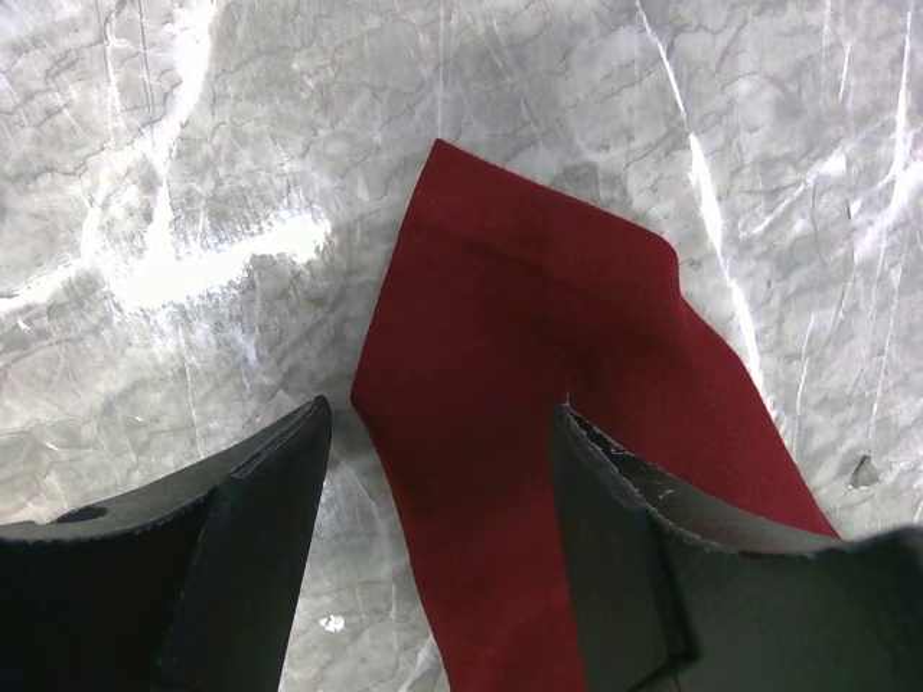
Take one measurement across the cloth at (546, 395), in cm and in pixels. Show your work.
Actual span ≈ 10.0 cm
Opposite edges: (389, 481), (695, 314)
Span in the image = √((695 - 389)² + (481 - 314)²) = 349 px
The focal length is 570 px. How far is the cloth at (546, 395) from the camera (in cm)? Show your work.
Depth = focal length × actual span / span in the image = 570 × 10.0 / 349 = 16.3 cm
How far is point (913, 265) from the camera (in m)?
0.17
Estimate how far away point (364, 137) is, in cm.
13.9
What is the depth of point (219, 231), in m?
0.14
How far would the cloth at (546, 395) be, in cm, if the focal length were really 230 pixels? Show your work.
Depth = focal length × actual span / span in the image = 230 × 10.0 / 349 = 6.6 cm
